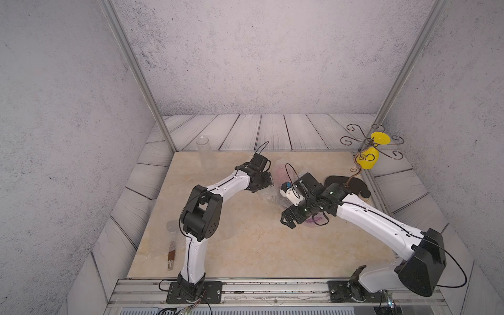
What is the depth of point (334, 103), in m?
1.036
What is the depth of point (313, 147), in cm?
126.6
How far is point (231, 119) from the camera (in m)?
1.101
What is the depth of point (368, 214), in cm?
48.9
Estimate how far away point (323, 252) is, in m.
0.848
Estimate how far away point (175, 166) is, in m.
1.169
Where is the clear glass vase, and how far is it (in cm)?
(204, 149), 102.4 cm
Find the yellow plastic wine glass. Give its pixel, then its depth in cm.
(367, 159), 74.7 cm
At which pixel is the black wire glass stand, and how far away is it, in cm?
(368, 148), 84.2 cm
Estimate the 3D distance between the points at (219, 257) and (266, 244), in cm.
20.9
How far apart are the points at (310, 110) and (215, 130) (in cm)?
54.8
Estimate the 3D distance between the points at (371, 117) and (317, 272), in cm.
84.6
